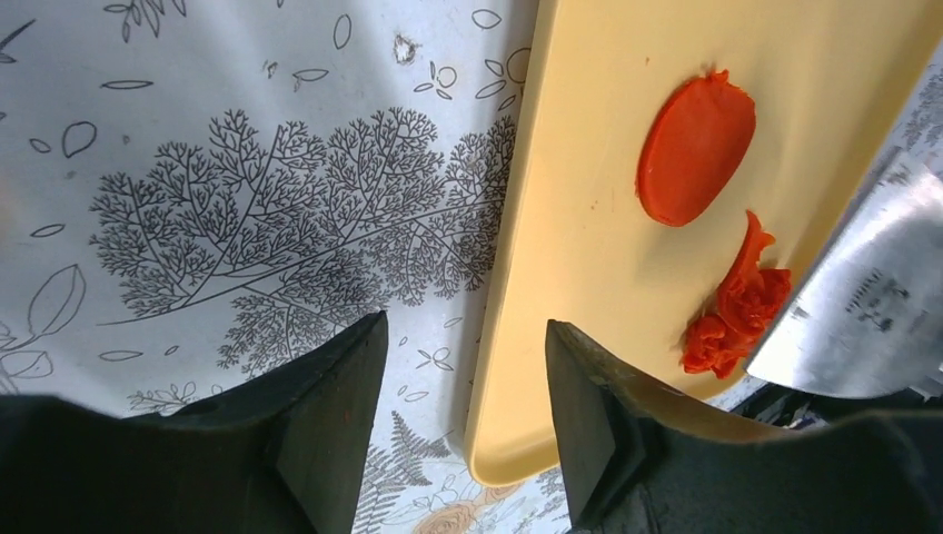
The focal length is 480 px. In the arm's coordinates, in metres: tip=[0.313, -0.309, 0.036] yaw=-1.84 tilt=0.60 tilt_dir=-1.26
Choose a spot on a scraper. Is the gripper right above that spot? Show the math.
Scraper: pixel (853, 342)
Spot straight below the gripper: (434, 295)
Error right in the image ~ 0.134 m
Error up in the image ~ -0.020 m
Image right, in the arm's axes = (cos(yaw), sin(yaw)) = (cos(-1.84), sin(-1.84)) = (-0.266, -0.964)
Image up, in the arm's axes = (-sin(yaw), cos(yaw)) = (0.964, -0.266)
Move = error right * image right + error up * image up = 0.134 * (-0.266, -0.964) + (-0.020) * (0.964, -0.266) = (-0.055, -0.124) m
New position = tip + move = (0.313, -0.309) + (-0.055, -0.124) = (0.258, -0.433) m
Distance to move = sqrt((-0.055)**2 + (-0.124)**2) = 0.136 m
Lined up (within 0.02 m)? 0.136 >= 0.02, so no
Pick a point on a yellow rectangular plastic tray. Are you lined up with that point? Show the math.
Yellow rectangular plastic tray: pixel (614, 273)
Spot straight below the gripper: (434, 295)
Error right in the image ~ 0.083 m
Error up in the image ~ -0.014 m, ignoring height (the point only appears above the landing spot because of the viewpoint)
Image right, in the arm's axes = (cos(yaw), sin(yaw)) = (cos(-1.84), sin(-1.84)) = (-0.266, -0.964)
Image up, in the arm's axes = (-sin(yaw), cos(yaw)) = (0.964, -0.266)
Move = error right * image right + error up * image up = 0.083 * (-0.266, -0.964) + (-0.014) * (0.964, -0.266) = (-0.036, -0.076) m
New position = tip + move = (0.313, -0.309) + (-0.036, -0.076) = (0.277, -0.385) m
Distance to move = sqrt((-0.036)**2 + (-0.076)**2) = 0.084 m
Lined up (within 0.02 m)? 0.084 >= 0.02, so no
